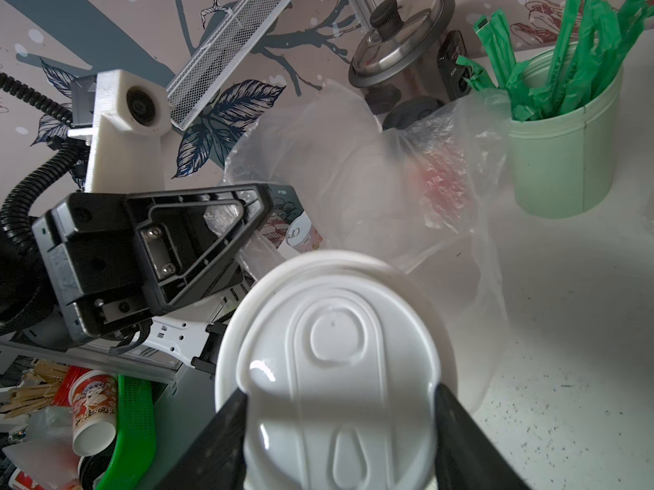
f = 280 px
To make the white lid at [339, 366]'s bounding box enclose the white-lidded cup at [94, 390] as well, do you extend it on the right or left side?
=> Left
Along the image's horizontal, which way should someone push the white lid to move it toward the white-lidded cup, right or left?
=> Left
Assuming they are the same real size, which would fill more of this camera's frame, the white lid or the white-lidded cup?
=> The white lid
